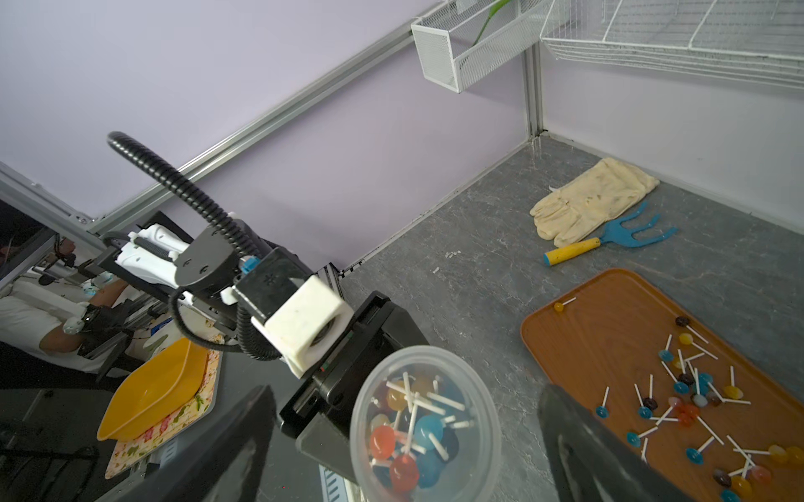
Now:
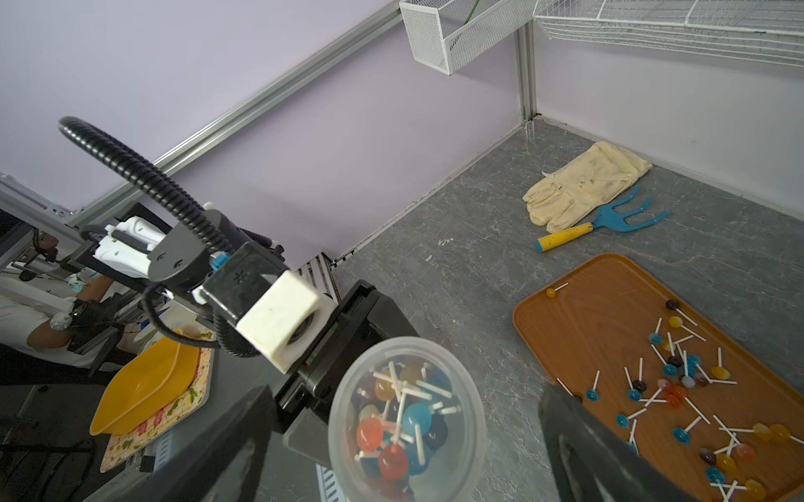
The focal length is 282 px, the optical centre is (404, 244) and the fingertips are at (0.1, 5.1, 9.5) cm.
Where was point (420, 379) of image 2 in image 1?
[431, 391]
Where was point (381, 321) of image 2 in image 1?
[395, 331]
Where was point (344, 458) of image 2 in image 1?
[364, 462]
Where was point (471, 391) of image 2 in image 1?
[488, 404]
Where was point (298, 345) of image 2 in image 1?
[318, 348]
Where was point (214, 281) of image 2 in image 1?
[246, 282]
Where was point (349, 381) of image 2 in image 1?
[369, 385]
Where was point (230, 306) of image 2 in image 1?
[260, 306]
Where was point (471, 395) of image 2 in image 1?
[488, 408]
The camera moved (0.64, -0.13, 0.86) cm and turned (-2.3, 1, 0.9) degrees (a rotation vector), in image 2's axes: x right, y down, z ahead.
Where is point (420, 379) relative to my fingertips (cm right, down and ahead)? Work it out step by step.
In image 1: (431, 391)
Lens distortion: small
Corrected for the turn = (431, 391) rotated by (2.3, -1, -0.9) degrees = (428, 376)
Parallax in x = 428 - 420 = 8 px, too small to triangulate
Depth by eye: about 11.7 cm
Right of the camera: about 0.7 cm
Down from the camera: about 5.2 cm
From the fingertips = (right, down, depth) - fingertips = (0.7, 5.2, 11.7) - (0.1, 5.1, 9.5) = (0.6, 0.1, 2.2) cm
Would closing now pinch that exact spot? no
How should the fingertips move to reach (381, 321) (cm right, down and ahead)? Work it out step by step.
In image 1: (395, 331)
Lens distortion: small
Corrected for the turn = (395, 331) rotated by (2.3, -1, -0.9) degrees = (391, 319)
Parallax in x = 391 - 381 = 10 px
Pixels from centre = 391 - 404 = -13 px
Depth = (focal length * move right - pixels from centre * move ahead) / parallax = (282 * 0.64 - (-13) * 0.86) / 10 = (180.48 - (-11.18)) / 10 = 191.66 / 10 = 19.2 cm
Right of the camera: about -1.5 cm
Down from the camera: about 4.9 cm
From the fingertips = (right, down, depth) - fingertips = (-1.5, 4.9, 19.2) - (0.1, 5.1, 9.5) = (-1.6, -0.2, 9.7) cm
Would closing now pinch that exact spot? no
